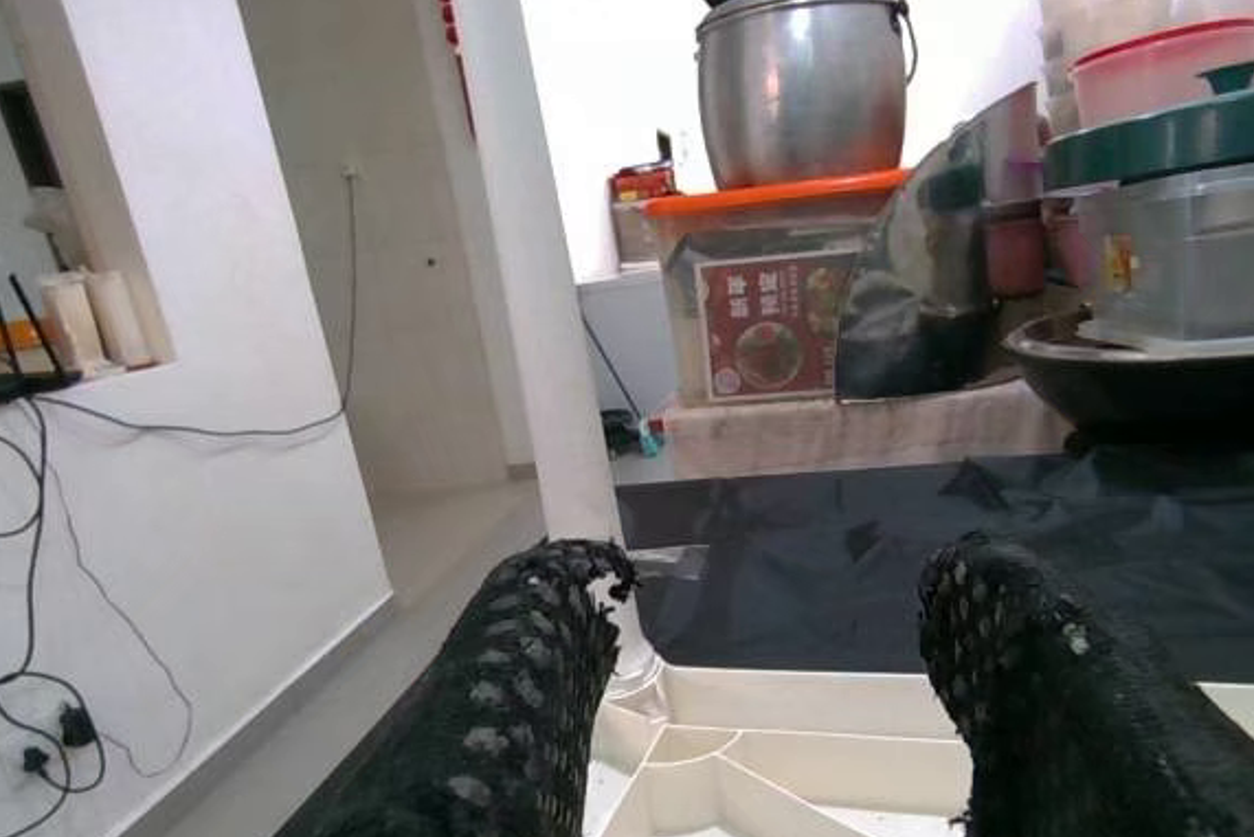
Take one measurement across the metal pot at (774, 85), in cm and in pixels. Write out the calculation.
Actual span ≈ 24.8 cm
Edge pixels: (701, 94), (904, 71)
Span in pixels = √((904 - 701)² + (94 - 71)²) = 204 px
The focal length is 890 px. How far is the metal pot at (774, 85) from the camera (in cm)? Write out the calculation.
Depth = focal length · actual span / span in pixels = 890 · 24.8 / 204 = 108.2 cm
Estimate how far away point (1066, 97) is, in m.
1.109
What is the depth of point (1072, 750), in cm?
7.0
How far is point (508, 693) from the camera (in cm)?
7.1
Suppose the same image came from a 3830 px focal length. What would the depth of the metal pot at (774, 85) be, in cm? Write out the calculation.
Depth = focal length · actual span / span in pixels = 3830 · 24.8 / 204 = 465.6 cm
